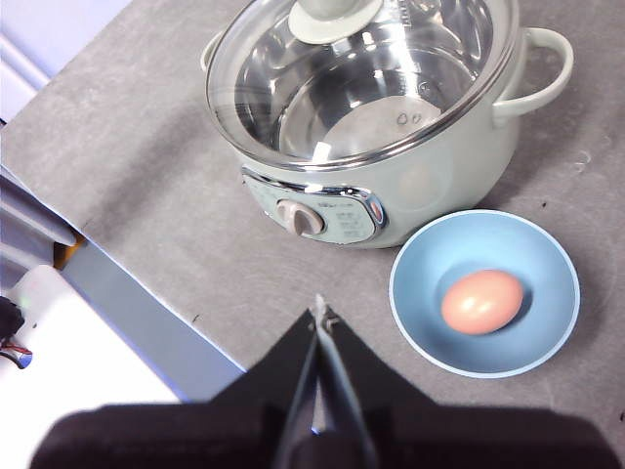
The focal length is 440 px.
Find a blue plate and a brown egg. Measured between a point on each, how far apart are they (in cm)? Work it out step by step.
Blue plate: at (419, 303), depth ≈ 34.2 cm
Brown egg: at (480, 303), depth ≈ 31.2 cm
Gap across the image ≈ 3.7 cm
Depth gap = 34.2 - 31.2 = 3.0 cm
Distance = √(gap across the image² + depth gap²) = √(3.7² + 3.0²) = 4.8 cm
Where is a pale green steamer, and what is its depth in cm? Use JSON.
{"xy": [392, 165], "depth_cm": 28.6}
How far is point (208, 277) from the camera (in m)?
0.448
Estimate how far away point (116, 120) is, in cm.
63.0
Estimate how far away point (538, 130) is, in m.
0.405
